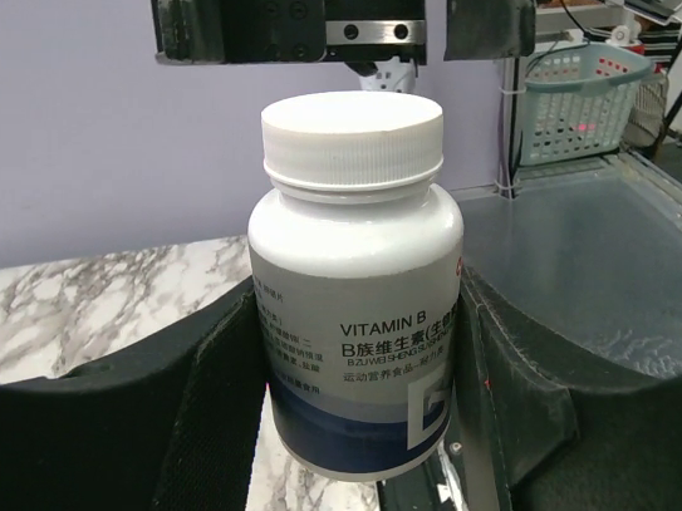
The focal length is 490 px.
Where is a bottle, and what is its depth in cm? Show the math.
Location: (356, 324)
Endpoints: (255, 286), (459, 286)
Size in the image = 459 - 255 = 204 px
Physical size ~ 4.5 cm
Distance from the camera = focal length * physical size / size in the image = 490 * 4.5 / 204 = 10.8 cm
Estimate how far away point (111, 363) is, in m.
0.078
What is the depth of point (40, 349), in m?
0.608
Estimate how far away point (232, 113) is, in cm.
74.2
